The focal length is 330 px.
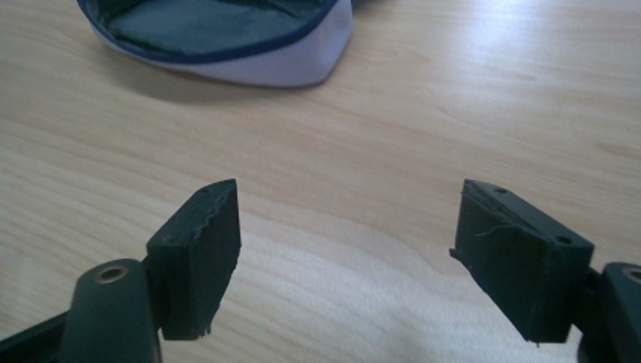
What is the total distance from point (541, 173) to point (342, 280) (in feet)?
0.41

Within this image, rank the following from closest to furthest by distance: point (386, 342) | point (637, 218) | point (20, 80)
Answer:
point (386, 342) → point (637, 218) → point (20, 80)

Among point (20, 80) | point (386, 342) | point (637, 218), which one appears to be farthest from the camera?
point (20, 80)

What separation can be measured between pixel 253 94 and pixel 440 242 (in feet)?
0.53

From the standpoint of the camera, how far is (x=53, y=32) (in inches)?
12.21

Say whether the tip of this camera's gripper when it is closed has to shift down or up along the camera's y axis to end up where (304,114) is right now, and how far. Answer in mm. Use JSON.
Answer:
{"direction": "up", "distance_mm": 54}

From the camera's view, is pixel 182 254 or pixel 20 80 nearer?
pixel 182 254

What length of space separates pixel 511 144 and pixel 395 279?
11.1 centimetres

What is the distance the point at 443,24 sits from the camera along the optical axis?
271mm

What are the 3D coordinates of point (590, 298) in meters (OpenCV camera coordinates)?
(0.055, 0.023, 0.066)

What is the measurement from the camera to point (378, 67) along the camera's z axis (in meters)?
0.24

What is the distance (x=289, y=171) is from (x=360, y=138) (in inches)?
1.95

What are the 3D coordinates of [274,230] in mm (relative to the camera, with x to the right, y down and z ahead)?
(-23, 25, 172)

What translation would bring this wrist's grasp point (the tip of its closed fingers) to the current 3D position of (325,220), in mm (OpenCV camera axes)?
(-5, 12, 61)

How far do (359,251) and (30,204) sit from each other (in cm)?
19.5

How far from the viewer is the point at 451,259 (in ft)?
0.51

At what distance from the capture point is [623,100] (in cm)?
20.7

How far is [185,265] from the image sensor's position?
0.07m

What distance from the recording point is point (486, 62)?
239mm

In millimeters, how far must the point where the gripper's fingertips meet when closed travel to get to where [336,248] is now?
57

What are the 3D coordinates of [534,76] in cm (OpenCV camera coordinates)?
(15.0, -7.4, 22.6)

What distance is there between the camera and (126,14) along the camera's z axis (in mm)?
290

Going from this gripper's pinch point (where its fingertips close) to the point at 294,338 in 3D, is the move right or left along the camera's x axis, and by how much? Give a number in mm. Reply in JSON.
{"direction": "left", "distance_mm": 20}

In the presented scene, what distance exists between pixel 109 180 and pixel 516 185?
237mm

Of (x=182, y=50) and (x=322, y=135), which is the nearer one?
(x=322, y=135)

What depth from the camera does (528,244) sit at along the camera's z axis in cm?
7.2
